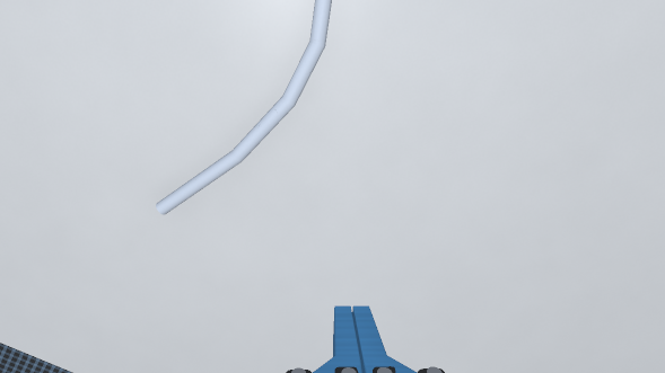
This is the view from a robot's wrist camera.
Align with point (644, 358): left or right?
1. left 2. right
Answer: 2
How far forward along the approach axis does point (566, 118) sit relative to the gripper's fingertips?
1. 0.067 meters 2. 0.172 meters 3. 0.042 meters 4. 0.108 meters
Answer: 3
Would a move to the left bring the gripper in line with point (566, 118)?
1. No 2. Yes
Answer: 1
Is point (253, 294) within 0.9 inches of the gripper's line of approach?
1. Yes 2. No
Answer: 2
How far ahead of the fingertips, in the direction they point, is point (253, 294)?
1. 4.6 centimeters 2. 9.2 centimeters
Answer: 1
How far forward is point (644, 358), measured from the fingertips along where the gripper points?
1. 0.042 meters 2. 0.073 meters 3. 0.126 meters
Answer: 1
